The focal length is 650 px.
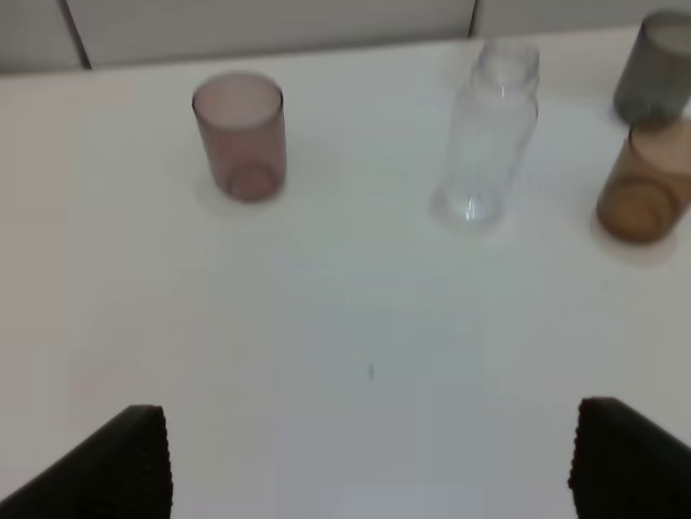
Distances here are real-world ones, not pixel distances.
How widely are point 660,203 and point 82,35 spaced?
552 mm

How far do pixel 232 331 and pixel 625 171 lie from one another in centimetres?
31.7

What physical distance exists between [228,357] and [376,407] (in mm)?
110

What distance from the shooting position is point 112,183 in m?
0.574

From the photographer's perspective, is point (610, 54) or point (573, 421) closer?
point (573, 421)

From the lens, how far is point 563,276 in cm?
51.4

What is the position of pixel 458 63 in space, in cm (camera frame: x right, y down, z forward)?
(12.0, -20.2, 69.3)

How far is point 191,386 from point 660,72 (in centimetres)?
47.4

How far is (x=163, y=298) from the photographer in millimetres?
497

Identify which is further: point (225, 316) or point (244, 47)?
point (244, 47)

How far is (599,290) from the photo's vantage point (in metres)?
0.506

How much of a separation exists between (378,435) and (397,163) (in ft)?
0.852

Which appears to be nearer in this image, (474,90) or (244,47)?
(474,90)

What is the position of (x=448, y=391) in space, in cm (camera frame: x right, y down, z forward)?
(7.1, 9.3, 45.1)

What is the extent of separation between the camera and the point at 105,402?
44.4 centimetres

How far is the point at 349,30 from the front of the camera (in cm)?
71.3

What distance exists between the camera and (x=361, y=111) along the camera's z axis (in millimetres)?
640

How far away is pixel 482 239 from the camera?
0.538 m

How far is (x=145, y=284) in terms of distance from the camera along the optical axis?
506 millimetres

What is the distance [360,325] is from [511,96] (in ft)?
0.643

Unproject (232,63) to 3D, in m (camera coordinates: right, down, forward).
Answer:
(-0.118, -0.203, 0.696)
